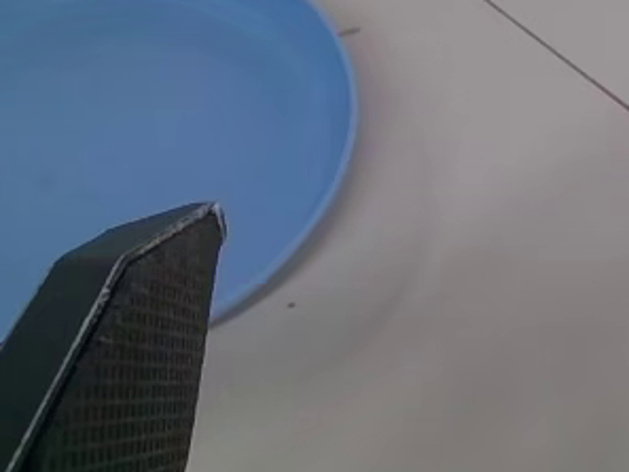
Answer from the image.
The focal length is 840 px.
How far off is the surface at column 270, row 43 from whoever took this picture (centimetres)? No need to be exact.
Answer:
32 cm
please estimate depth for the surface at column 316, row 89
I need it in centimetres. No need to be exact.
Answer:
31 cm
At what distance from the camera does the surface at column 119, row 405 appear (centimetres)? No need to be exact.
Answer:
7 cm
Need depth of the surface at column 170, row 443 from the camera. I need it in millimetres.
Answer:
85 mm
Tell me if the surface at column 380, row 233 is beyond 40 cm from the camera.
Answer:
No
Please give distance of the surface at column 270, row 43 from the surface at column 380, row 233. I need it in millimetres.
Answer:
92 mm
